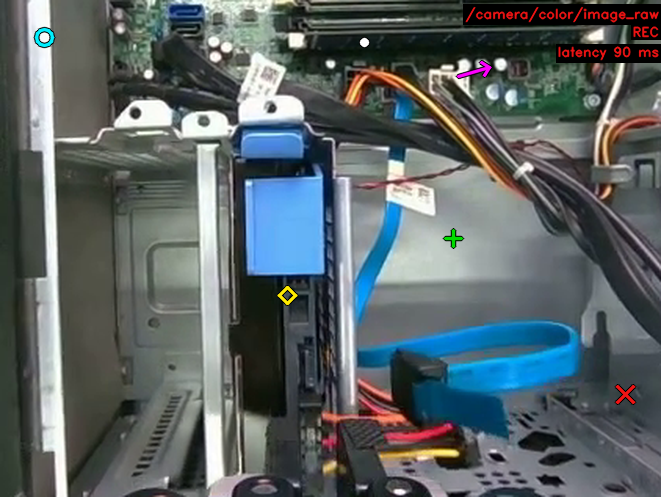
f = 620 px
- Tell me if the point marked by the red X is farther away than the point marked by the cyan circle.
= Yep.
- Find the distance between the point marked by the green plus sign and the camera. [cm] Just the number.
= 33.6
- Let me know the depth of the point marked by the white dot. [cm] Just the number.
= 28.8
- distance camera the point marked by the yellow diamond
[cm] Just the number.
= 17.4
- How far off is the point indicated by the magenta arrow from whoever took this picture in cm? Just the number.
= 30.7
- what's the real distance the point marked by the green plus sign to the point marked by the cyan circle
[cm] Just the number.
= 23.7
